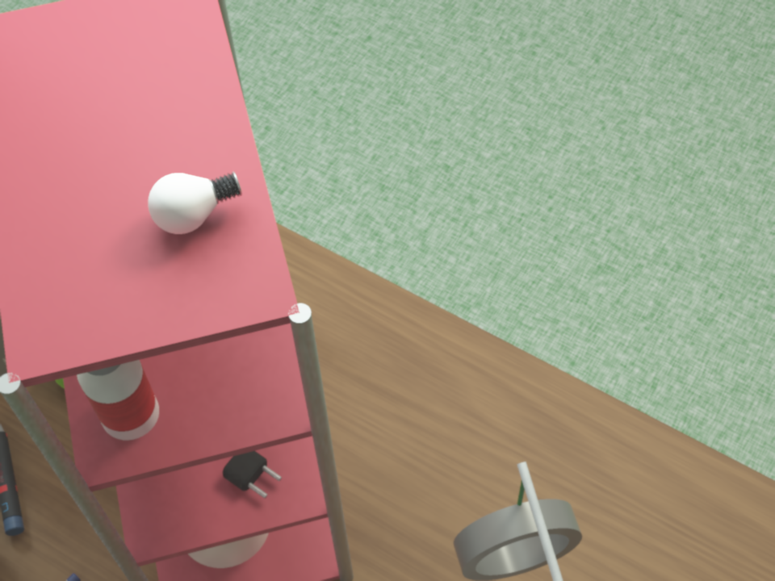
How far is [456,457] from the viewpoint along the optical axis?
123.0 cm

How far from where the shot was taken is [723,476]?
121.1cm

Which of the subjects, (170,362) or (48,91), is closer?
(48,91)

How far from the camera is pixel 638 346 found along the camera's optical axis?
2.068 metres

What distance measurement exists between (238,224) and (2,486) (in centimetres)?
58.0

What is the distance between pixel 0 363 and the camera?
1.248m

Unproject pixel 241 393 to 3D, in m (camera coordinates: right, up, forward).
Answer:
(-0.107, -0.076, 0.889)

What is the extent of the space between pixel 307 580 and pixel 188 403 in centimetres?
34.2

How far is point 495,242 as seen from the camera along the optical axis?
2.184 meters

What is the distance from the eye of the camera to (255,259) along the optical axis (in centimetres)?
75.0

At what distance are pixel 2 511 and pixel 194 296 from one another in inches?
22.45

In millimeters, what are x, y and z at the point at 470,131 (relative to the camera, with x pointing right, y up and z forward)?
(159, 304, 2315)

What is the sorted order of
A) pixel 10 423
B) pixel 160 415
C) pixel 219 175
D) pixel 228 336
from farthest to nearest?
pixel 10 423, pixel 160 415, pixel 219 175, pixel 228 336

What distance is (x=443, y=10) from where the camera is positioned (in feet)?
8.134

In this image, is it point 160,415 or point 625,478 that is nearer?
point 160,415

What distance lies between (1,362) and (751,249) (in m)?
1.399

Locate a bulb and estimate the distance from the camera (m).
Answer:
(188, 200), 0.733 m

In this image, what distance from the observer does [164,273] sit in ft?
2.448
